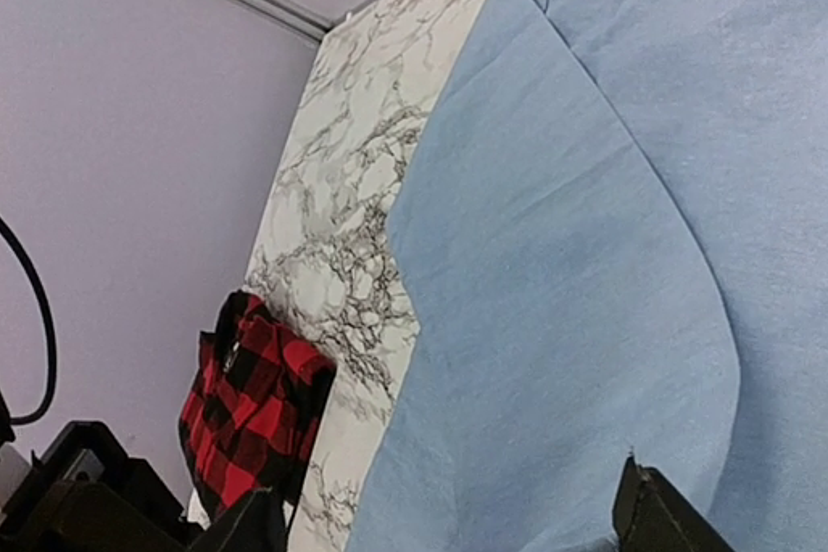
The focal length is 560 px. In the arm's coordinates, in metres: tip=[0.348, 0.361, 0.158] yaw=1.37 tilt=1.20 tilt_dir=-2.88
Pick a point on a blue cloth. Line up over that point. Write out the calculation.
Blue cloth: at (682, 187)
Spot straight below the gripper: (722, 495)
Offset right in the image ≈ 0.011 m (as if seen from straight overhead; perspective puts the point's pixel left of the landing spot)
Offset up in the image ≈ 0.133 m
Image right, in the arm's axes = (cos(yaw), sin(yaw)) = (cos(1.37), sin(1.37)) = (0.199, 0.980)
Image up, in the arm's axes = (-sin(yaw), cos(yaw)) = (-0.980, 0.199)
Move = offset right × image right + offset up × image up = 0.011 × (0.199, 0.980) + 0.133 × (-0.980, 0.199) = (-0.128, 0.037) m
Goal = tip + move = (0.348, 0.361) + (-0.128, 0.037) = (0.220, 0.398) m
Length of the move = √((-0.128)² + 0.037²) = 0.133 m
Lined up to begin with (within 0.02 m)? 0.133 ≥ 0.02, so no
